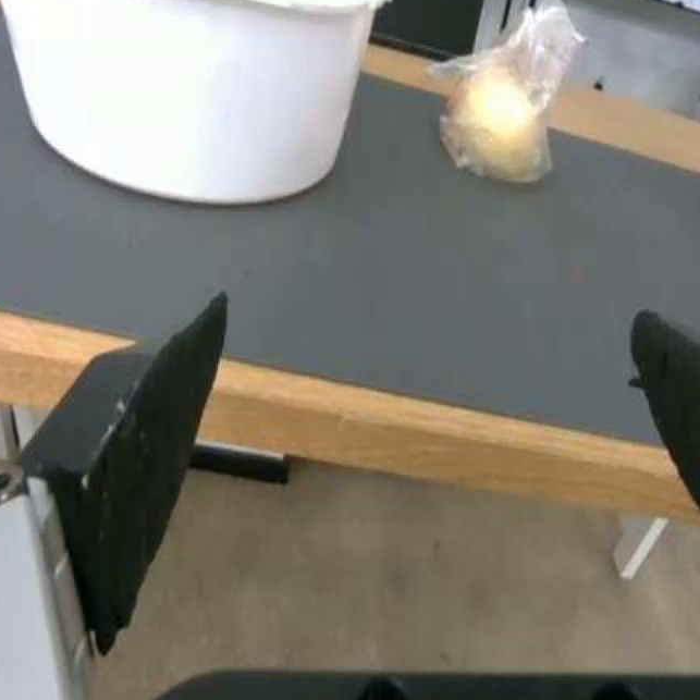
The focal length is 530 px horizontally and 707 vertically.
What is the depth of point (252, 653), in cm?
91.4
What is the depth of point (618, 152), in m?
0.58
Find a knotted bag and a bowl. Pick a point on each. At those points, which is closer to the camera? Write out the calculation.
Knotted bag: at (500, 114), depth ~ 40.4 cm
Bowl: at (180, 75), depth ~ 24.9 cm
Comparison: 24.9 < 40.4
Closer to the camera: bowl
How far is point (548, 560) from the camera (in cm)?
118.2
